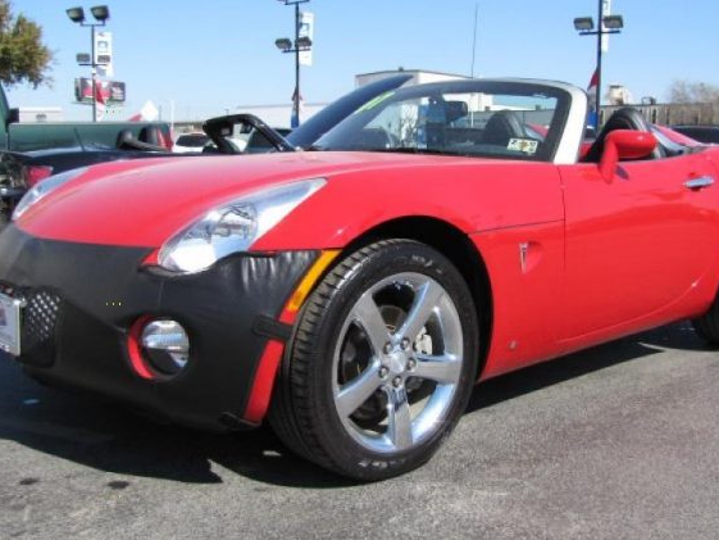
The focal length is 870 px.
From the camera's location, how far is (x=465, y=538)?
2.52 metres

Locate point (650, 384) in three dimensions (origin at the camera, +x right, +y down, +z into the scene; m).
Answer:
(1.40, 0.55, 4.20)

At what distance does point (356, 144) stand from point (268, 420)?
174 centimetres

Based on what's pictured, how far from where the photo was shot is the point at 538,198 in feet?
11.0

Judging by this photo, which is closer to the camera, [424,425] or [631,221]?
[424,425]

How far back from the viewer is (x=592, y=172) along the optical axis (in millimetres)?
3667

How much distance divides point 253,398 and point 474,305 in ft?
3.30

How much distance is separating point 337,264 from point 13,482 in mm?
1257

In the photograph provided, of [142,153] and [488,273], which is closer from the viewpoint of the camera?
[488,273]

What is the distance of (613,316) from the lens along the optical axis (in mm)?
3810

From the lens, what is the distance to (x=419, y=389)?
3.22 meters

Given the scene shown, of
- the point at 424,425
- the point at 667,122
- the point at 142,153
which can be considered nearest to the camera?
the point at 424,425

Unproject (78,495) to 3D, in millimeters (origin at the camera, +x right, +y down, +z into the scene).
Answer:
(-875, 702, 2730)

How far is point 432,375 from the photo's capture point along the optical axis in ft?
9.93

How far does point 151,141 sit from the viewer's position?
432 inches

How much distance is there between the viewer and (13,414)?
11.4 feet

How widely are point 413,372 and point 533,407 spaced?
1002 millimetres

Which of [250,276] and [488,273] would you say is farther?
[488,273]

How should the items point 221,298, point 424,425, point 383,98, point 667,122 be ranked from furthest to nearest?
point 667,122 > point 383,98 > point 424,425 > point 221,298

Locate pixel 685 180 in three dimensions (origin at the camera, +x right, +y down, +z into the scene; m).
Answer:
(1.59, -0.44, 4.20)

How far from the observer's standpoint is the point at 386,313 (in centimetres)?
296

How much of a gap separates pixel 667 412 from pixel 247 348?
2091 millimetres

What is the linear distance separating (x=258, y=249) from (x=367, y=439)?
75cm
